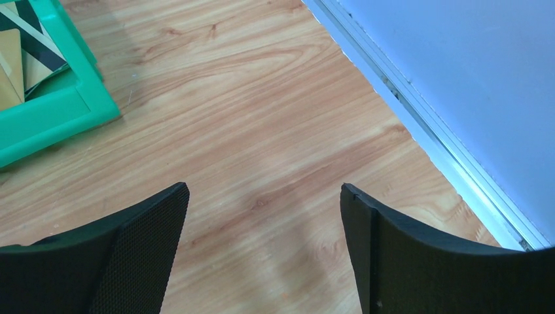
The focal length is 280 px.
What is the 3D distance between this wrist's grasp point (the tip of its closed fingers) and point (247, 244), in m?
0.065

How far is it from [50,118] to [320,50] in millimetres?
226

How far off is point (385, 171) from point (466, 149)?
0.135 metres

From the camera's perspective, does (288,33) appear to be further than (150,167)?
Yes

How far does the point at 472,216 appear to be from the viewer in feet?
0.740

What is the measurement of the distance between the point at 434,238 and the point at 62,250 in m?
0.094

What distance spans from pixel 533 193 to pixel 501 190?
2.4 cm

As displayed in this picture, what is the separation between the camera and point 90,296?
0.072 meters

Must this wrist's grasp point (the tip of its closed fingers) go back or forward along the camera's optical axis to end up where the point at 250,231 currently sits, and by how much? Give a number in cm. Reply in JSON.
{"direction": "forward", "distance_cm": 5.1}

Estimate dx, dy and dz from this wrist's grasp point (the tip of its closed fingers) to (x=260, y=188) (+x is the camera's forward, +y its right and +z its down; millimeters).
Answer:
(65, -5, 5)

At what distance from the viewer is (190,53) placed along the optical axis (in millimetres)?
256

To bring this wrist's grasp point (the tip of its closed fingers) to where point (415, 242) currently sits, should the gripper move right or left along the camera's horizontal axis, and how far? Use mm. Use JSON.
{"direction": "right", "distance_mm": 43}

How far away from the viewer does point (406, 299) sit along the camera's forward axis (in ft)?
0.252

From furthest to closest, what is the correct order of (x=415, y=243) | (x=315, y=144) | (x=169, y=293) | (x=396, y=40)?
(x=396, y=40) > (x=315, y=144) > (x=169, y=293) > (x=415, y=243)

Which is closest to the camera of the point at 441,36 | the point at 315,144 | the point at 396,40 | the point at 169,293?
the point at 169,293

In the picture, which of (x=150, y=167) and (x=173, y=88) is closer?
(x=150, y=167)

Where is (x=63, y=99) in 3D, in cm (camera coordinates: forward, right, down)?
(17.8, -13.5, -3.5)

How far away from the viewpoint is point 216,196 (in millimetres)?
207

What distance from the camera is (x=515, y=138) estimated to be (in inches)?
10.10

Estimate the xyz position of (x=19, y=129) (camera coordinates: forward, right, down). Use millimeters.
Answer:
(172, -157, -16)

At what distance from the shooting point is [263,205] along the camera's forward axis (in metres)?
0.209

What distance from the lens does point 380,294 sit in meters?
0.095

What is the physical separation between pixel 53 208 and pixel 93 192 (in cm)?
2.6

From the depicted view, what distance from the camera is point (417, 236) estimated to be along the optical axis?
0.079 meters

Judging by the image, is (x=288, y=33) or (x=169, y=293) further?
(x=288, y=33)

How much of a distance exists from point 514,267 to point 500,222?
26.8cm

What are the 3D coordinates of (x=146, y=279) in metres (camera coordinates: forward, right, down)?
(0.103, -0.047, 0.045)
